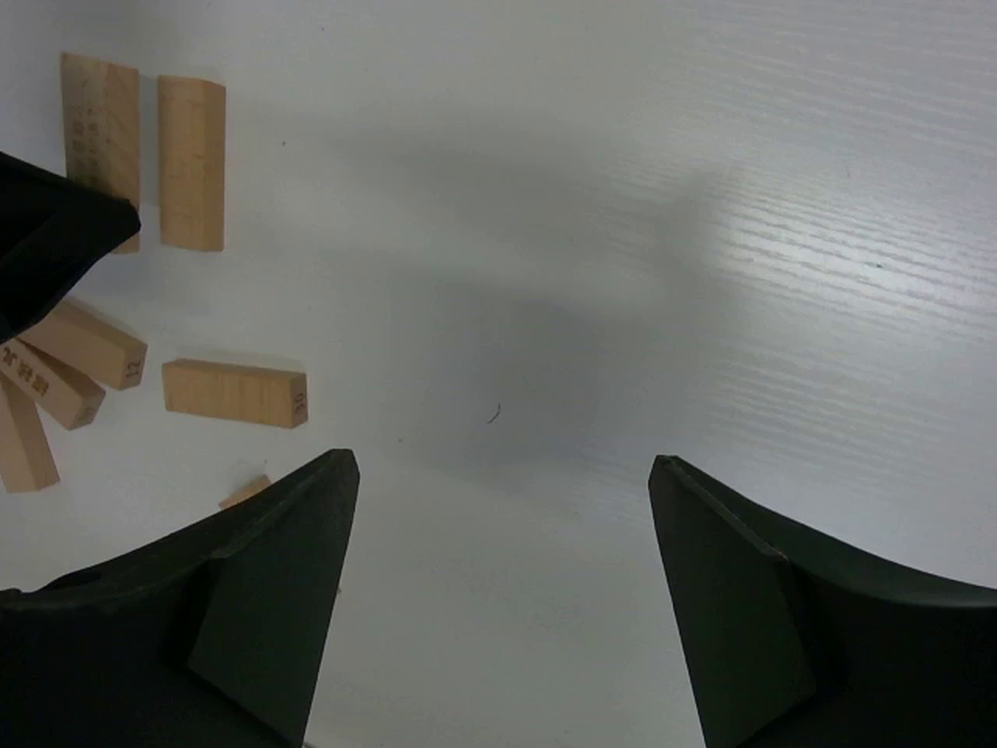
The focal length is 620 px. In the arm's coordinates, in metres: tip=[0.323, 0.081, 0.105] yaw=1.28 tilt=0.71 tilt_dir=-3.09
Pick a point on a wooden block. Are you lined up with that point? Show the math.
Wooden block: at (192, 105)
Spot straight below the gripper: (579, 378)
Offset right in the image ≈ -0.170 m
Offset up in the image ≈ 0.119 m
Image right, in the arm's axes = (cos(yaw), sin(yaw)) = (cos(1.28), sin(1.28)) = (0.287, 0.958)
Image up, in the arm's axes = (-sin(yaw), cos(yaw)) = (-0.958, 0.287)
Move = offset right · image right + offset up · image up = -0.170 · (0.287, 0.958) + 0.119 · (-0.958, 0.287) = (-0.163, -0.129) m
Goal = tip + move = (0.323, 0.081) + (-0.163, -0.129) = (0.160, -0.048) m
Distance to move = √((-0.163)² + (-0.129)²) = 0.208 m
Lined up (within 0.02 m)? 0.208 ≥ 0.02, so no
